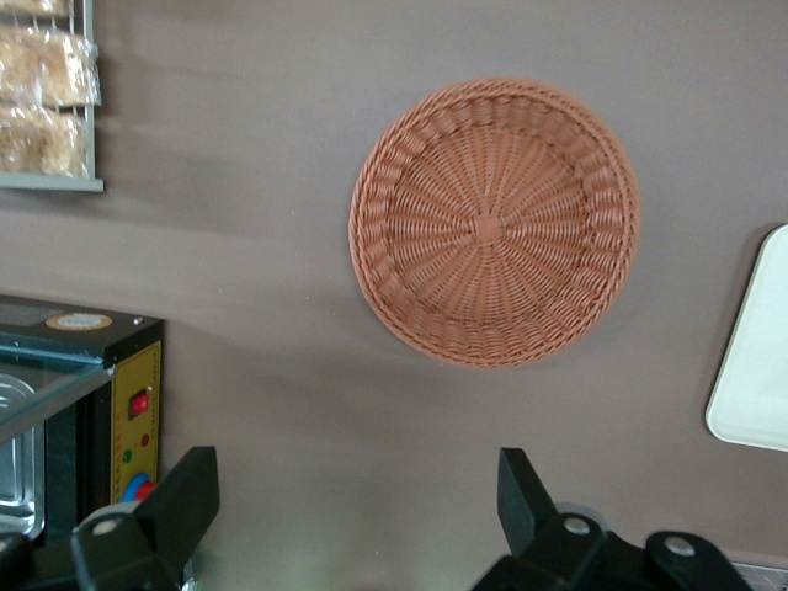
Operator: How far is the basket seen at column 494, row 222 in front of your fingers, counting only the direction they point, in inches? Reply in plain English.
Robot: Along where the gripper points, the separation between its tips and the basket seen at column 494, row 222 is 15in.
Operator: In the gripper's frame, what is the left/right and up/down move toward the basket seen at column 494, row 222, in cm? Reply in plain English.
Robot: To center the basket seen at column 494, row 222 on the tool axis, the gripper moves 12cm right and 8cm up.
